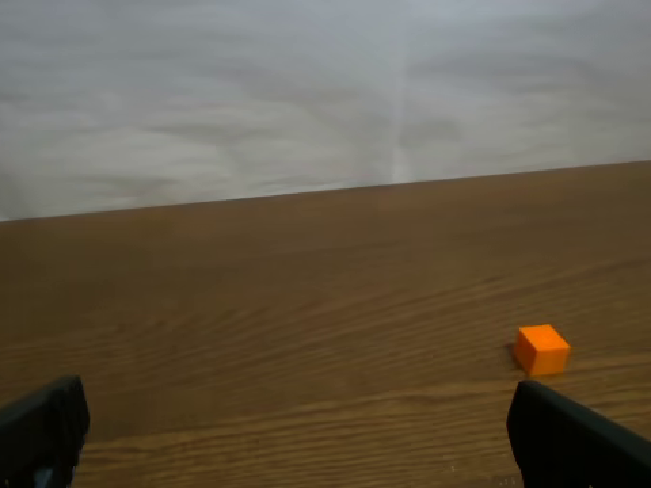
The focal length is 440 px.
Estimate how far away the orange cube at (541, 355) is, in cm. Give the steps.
Actual span ≈ 3.8 cm
Edge pixels: (541, 324), (541, 376)
Apparent span = 376 - 324 = 52 px
Depth = focal length × actual span / apparent span = 440 × 3.8 / 52 = 32.2 cm
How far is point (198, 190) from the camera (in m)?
0.62
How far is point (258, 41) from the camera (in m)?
0.55
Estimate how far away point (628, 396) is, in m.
0.30
